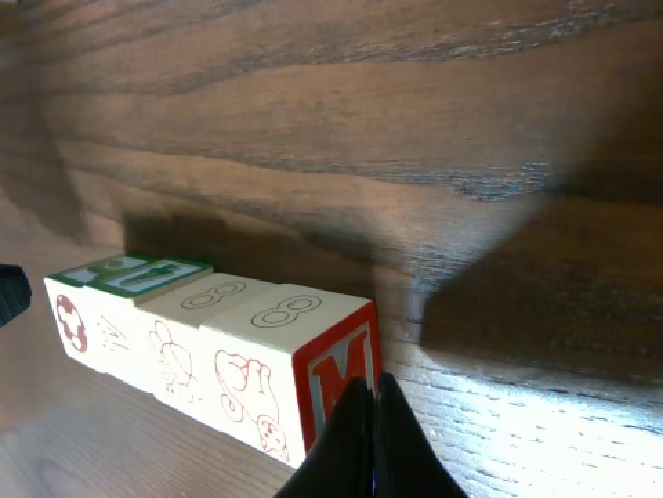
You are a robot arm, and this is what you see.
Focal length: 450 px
Give an estimate of the distance between the surface at (344, 263) and the surface at (292, 335).
A: 26 mm
B: 42 mm
Answer: A
Estimate how far from the lens the surface at (344, 263) is.
A: 113 mm
B: 29 mm
C: 71 mm
D: 45 mm
Answer: A
Compute the depth of the surface at (655, 345) in camera coordinates.
A: 156 mm
B: 73 mm
C: 34 mm
D: 16 mm
Answer: B
Distance from camera: which is greater, the surface at (426, 464) or the surface at (289, 62)?
A: the surface at (426, 464)
B: the surface at (289, 62)
Answer: B
Compute the norm of the vector from the surface at (655, 345) to the surface at (54, 378).
A: 80 mm
B: 40 mm
C: 160 mm
D: 321 mm
Answer: D
